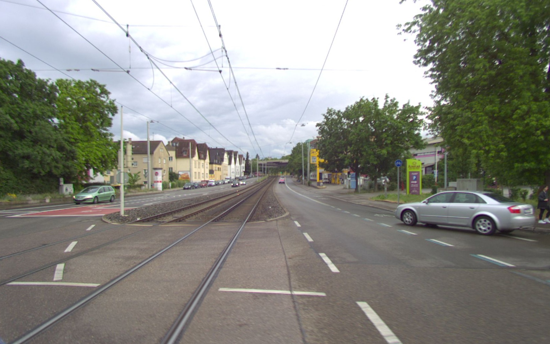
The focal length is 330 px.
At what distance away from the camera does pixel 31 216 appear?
14.2 m

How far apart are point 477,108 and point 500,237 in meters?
6.87

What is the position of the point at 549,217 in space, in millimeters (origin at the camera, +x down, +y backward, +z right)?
(1287, -10138, 8019)

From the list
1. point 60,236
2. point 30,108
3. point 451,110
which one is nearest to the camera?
point 60,236

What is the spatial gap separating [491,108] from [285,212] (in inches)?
381

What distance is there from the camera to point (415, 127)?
39.7m

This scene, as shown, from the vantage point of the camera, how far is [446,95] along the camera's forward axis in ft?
56.5

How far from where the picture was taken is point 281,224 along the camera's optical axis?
11371 millimetres

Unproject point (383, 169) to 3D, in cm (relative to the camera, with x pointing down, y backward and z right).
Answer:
(-29, -4283, 1367)

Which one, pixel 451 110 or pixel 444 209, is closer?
pixel 444 209

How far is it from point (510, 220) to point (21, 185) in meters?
36.9

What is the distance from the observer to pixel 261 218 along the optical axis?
44.3 ft

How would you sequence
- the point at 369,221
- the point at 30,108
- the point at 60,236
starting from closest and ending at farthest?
the point at 60,236 → the point at 369,221 → the point at 30,108

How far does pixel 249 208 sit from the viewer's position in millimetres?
21530

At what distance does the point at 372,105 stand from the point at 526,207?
30243 mm

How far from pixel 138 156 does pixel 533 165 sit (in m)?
73.3

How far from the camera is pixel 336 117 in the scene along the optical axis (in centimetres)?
4378

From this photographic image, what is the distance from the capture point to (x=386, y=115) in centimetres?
3855

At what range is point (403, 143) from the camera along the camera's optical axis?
41851 millimetres

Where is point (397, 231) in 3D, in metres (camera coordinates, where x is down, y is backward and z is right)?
(1.79, -10.49, 3.81)

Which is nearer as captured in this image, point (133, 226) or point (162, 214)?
point (133, 226)

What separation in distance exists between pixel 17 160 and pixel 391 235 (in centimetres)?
3312

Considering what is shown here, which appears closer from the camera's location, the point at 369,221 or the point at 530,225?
the point at 530,225
